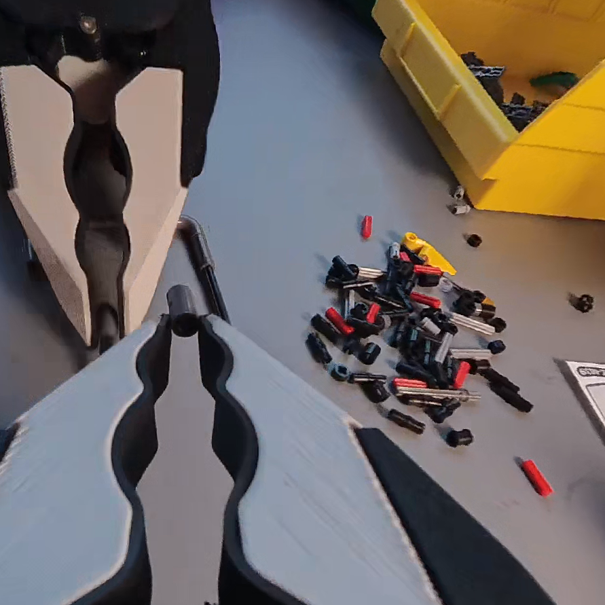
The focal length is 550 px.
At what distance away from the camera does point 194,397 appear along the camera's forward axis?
217 mm

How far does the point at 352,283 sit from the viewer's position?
28.7 cm

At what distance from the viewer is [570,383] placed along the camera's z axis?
0.310 metres

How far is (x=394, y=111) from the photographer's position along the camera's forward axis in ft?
1.467

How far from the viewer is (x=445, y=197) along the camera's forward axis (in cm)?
39.0

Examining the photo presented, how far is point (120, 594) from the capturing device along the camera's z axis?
0.061 metres

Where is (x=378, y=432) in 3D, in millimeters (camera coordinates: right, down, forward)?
(12, 23, 97)

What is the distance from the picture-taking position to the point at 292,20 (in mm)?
495

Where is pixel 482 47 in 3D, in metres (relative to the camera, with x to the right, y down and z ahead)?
(0.138, -0.204, 0.529)

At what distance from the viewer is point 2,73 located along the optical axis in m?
0.185

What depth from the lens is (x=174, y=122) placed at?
0.205 meters
